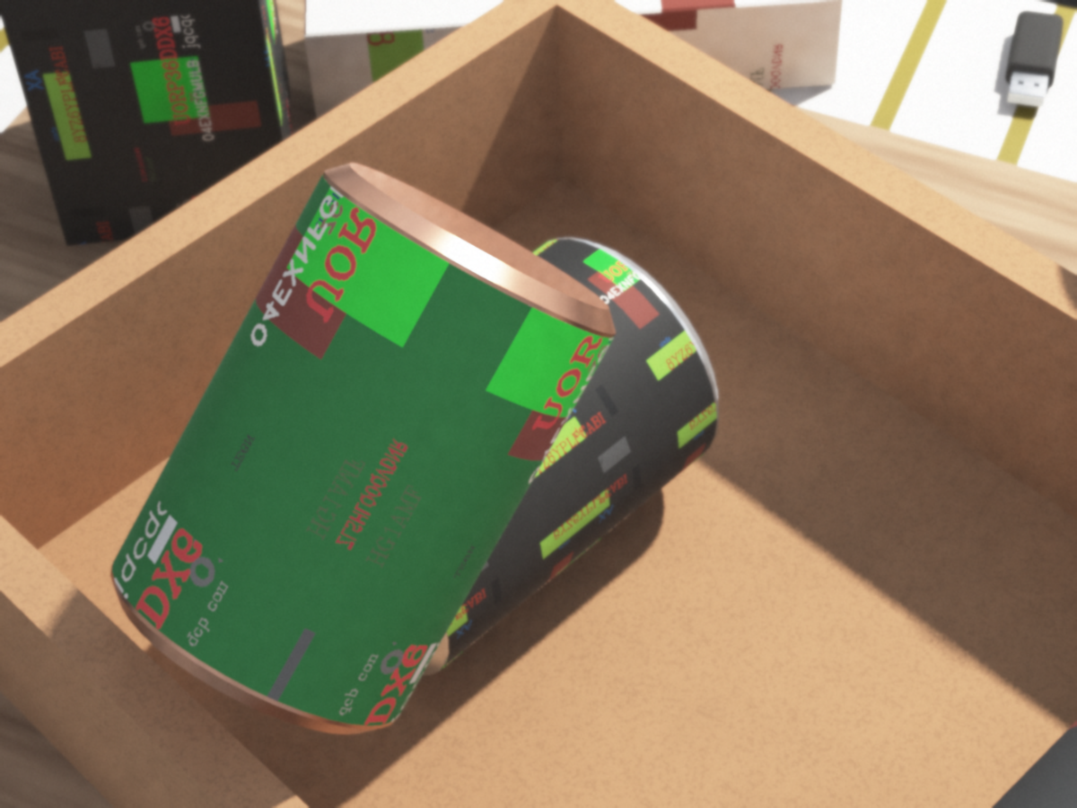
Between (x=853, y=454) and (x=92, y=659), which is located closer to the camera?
(x=92, y=659)

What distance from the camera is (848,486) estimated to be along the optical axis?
0.61 metres

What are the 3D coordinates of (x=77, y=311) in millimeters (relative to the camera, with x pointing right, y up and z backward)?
(-123, 25, -563)

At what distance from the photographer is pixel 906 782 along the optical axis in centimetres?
54.2

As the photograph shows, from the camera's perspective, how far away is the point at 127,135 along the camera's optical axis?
2.146ft

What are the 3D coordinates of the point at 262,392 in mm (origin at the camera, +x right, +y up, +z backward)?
(-59, 2, -447)

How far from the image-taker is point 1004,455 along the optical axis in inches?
23.74

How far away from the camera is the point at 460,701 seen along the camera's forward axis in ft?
1.85

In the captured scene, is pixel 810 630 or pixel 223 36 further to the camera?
pixel 223 36

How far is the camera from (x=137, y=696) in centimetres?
48.2

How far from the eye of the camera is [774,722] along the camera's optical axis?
55.5 cm

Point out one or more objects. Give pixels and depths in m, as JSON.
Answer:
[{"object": "can", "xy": [357, 454], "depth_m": 0.440}]

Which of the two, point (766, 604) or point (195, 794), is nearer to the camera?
point (195, 794)

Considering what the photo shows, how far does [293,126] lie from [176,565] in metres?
0.30

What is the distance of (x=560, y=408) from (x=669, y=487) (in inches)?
6.07

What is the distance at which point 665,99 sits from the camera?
2.058 feet

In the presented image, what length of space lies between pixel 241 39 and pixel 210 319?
90mm

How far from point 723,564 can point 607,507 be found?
0.05m
